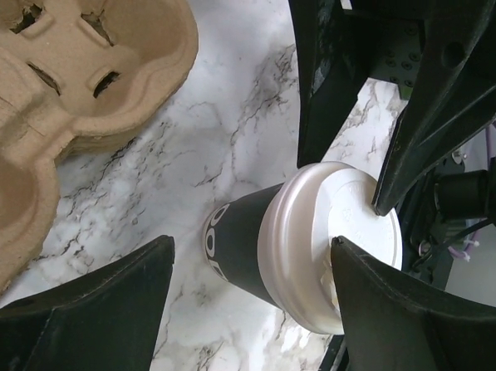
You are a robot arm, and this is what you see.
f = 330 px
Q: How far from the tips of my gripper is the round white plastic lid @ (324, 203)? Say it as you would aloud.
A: forty millimetres
